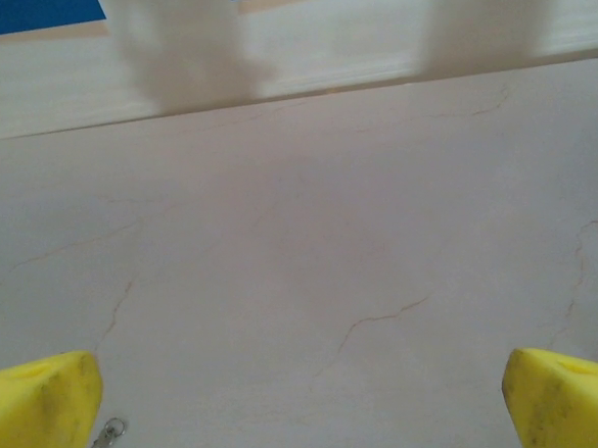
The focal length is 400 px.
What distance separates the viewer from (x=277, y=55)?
1.491 ft

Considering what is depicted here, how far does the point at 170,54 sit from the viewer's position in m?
0.432

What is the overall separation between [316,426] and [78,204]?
1.081ft

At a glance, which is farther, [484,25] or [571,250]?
[484,25]

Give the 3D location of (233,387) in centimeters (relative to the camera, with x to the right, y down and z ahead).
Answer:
(-5.3, 13.2, 32.3)

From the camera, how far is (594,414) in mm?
68

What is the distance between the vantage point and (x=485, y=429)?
29.9cm

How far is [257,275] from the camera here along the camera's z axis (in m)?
0.374

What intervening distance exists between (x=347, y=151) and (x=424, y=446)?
11.47 inches

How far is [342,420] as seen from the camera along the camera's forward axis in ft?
1.005

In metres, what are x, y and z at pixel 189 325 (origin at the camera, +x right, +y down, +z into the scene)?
(-0.096, 0.089, 0.352)

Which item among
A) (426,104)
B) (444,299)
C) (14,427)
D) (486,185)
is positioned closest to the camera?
(14,427)

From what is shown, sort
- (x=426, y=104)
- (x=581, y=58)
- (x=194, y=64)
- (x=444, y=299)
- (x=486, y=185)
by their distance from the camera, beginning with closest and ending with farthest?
(x=444, y=299)
(x=486, y=185)
(x=194, y=64)
(x=426, y=104)
(x=581, y=58)

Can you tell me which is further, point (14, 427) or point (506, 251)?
point (506, 251)

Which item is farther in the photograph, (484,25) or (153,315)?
(484,25)

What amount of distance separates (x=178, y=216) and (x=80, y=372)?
0.337 meters

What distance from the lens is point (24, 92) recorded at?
0.438 m

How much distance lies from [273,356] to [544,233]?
0.279 metres

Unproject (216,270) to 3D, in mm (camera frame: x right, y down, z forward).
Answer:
(-78, 44, 378)

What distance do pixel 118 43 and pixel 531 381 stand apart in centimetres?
46.0

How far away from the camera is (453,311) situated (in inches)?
13.67

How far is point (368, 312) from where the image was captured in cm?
35.0

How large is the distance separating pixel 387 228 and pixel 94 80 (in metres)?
0.358
